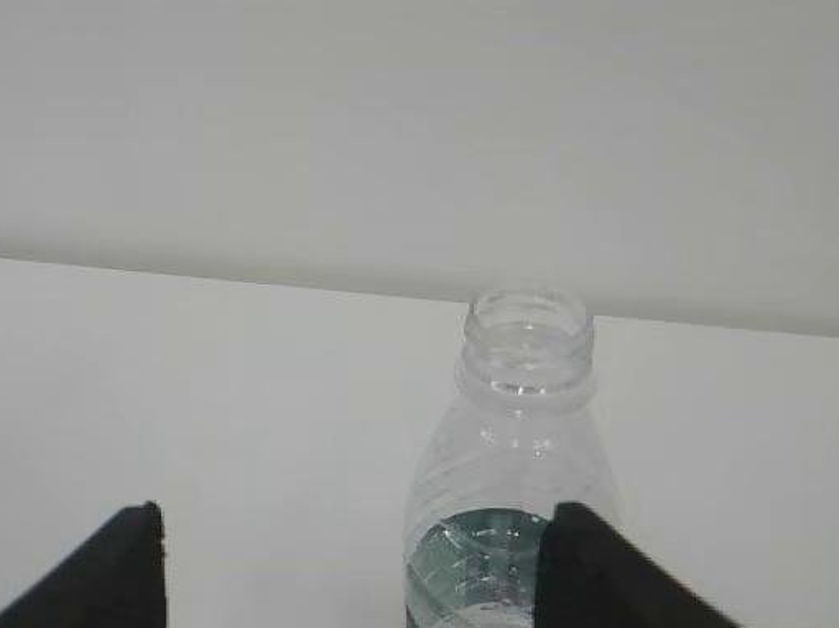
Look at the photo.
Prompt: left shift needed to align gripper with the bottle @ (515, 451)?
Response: nope

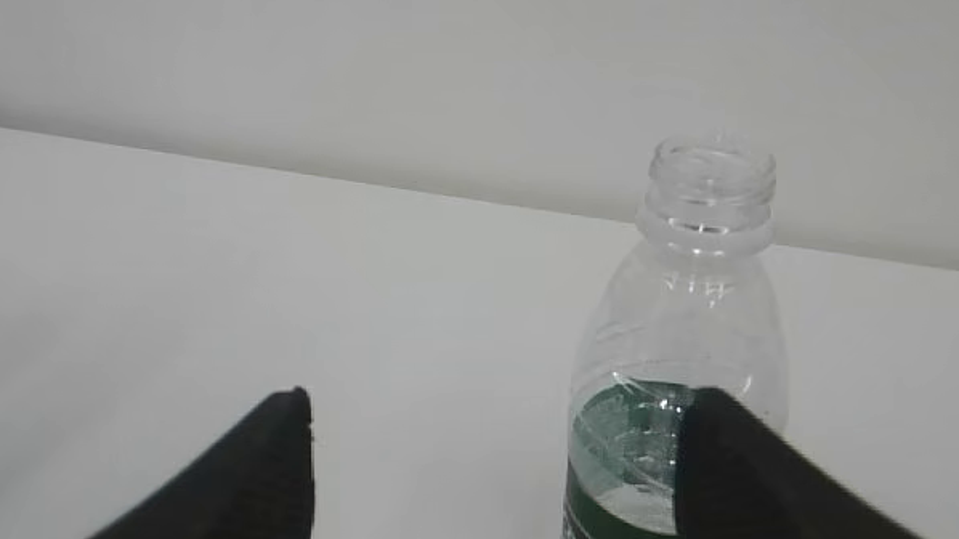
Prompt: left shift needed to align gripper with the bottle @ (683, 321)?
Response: nope

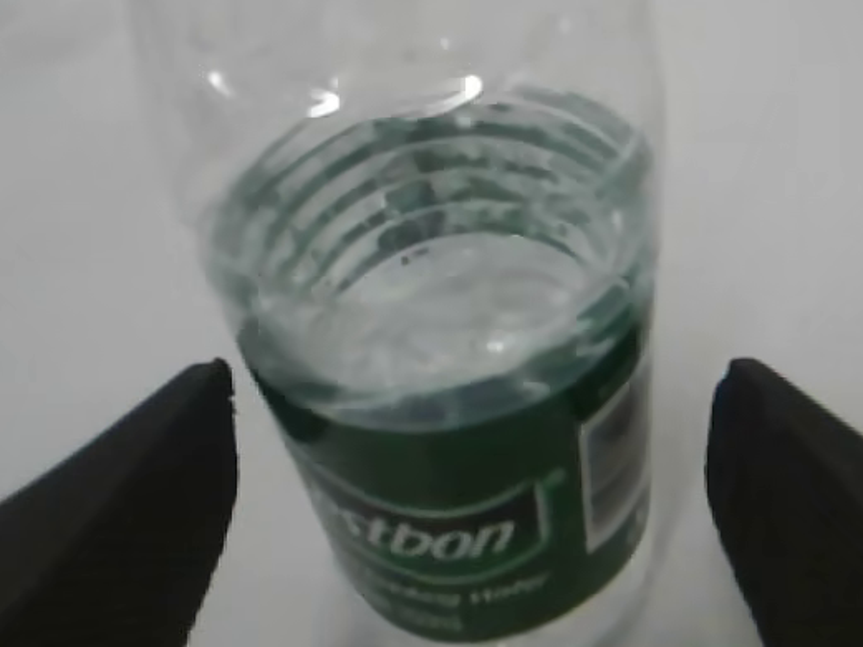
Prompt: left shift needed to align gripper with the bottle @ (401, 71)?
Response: yep

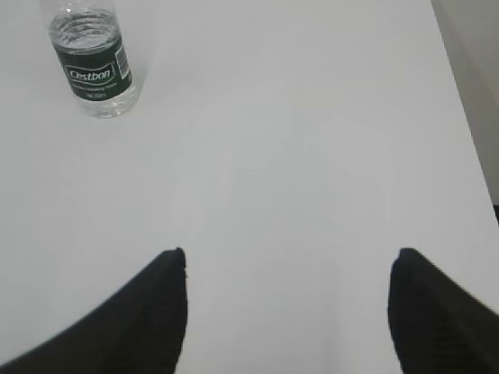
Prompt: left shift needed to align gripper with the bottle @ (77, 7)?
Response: yep

